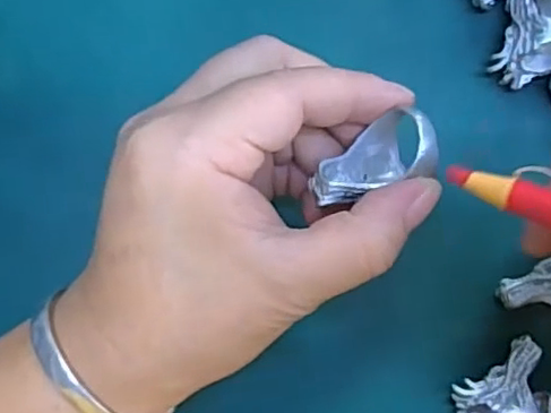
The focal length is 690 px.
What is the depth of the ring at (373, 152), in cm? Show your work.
Edges: (309, 182), (436, 133)
True span ≈ 4.1 cm
Span in the image = √((436 − 309)² + (182 − 133)²) = 136 px
Distance = focal length × true span ÷ span in the image = 690 × 4.1 ÷ 136 = 20.8 cm
